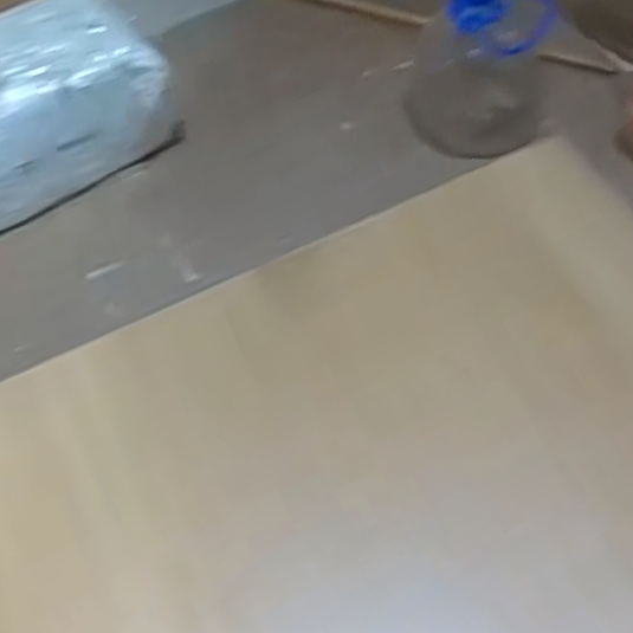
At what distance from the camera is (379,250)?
482mm

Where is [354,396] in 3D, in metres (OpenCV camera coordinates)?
(0.018, 0.039, 0.449)

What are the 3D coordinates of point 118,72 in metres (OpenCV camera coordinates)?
(-0.146, -0.180, 0.703)

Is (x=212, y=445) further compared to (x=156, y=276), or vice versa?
(x=156, y=276)

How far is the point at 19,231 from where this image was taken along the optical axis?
744mm

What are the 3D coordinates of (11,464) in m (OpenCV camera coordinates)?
(-0.140, 0.068, 0.426)

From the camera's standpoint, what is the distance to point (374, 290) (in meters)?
0.474

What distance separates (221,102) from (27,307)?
27.7cm

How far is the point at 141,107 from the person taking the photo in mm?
719

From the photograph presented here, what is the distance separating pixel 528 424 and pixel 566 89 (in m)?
0.437

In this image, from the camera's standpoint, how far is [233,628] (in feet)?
1.227

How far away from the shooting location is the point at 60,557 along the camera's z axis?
397 mm

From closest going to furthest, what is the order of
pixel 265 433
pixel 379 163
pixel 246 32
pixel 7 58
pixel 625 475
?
pixel 625 475 < pixel 265 433 < pixel 7 58 < pixel 379 163 < pixel 246 32

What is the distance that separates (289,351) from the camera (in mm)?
465

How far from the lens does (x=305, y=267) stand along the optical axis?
1.589 ft

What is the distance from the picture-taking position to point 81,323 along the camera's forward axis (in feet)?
2.254

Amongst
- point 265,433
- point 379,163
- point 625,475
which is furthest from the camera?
point 379,163

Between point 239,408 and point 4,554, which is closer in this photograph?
point 4,554

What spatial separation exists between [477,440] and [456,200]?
13.2 centimetres

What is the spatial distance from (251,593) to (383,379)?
0.404 ft

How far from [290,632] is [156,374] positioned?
145 mm

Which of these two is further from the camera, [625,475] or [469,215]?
[469,215]

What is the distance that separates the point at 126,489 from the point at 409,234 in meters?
0.190
